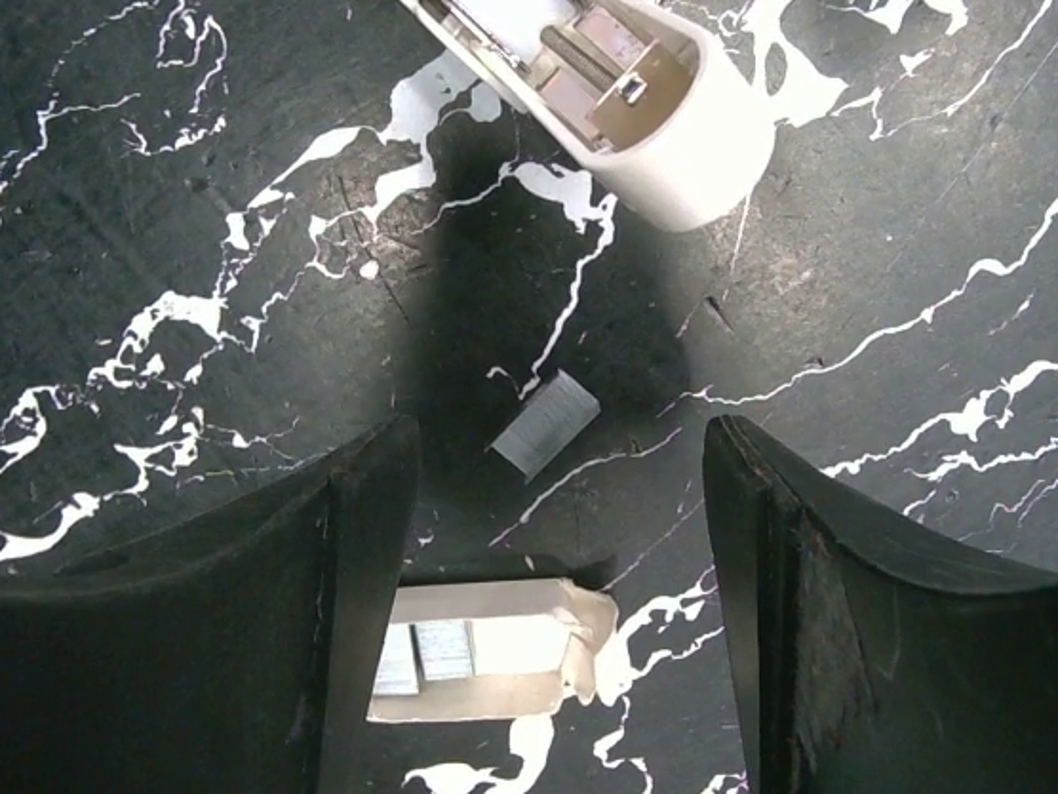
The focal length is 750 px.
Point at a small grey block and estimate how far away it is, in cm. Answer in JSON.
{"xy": [556, 414], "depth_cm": 17.2}
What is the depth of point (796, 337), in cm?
17.0
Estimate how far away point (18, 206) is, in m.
0.15
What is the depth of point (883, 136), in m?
0.16
